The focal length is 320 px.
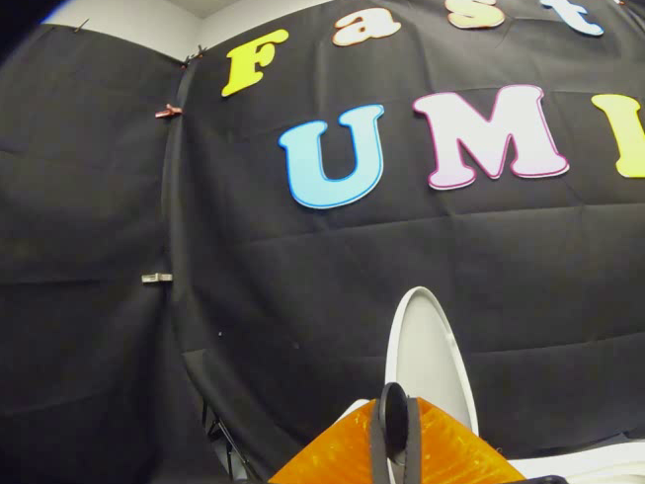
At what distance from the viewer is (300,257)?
0.905 meters

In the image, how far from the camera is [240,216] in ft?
3.333

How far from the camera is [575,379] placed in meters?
0.552

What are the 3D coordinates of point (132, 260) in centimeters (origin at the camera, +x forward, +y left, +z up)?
(104.4, 70.6, -5.2)

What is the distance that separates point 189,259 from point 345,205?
63.4 centimetres

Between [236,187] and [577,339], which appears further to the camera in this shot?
[236,187]

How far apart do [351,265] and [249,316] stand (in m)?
0.400

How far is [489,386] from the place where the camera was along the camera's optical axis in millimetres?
651

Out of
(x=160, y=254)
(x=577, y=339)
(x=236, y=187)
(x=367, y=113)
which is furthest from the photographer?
(x=160, y=254)

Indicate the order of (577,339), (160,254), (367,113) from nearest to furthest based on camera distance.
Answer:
(577,339) < (367,113) < (160,254)

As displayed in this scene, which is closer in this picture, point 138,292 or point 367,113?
point 367,113

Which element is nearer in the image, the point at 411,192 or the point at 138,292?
the point at 411,192

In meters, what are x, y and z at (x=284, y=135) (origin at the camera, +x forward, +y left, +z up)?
(0.967, 0.132, 0.379)

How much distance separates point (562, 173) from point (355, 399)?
2.951 feet

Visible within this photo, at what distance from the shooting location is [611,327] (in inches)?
20.58

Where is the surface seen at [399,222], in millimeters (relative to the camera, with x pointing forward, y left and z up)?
(779, -187, 56)

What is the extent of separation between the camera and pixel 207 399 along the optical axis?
3.435 ft

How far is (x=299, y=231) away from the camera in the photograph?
0.914 m

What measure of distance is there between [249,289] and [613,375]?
1.098 metres

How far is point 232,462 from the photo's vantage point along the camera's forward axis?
103.9 centimetres

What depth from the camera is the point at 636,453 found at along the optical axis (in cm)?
22.1

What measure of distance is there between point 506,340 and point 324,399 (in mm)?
570

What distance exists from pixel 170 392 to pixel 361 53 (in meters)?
1.505
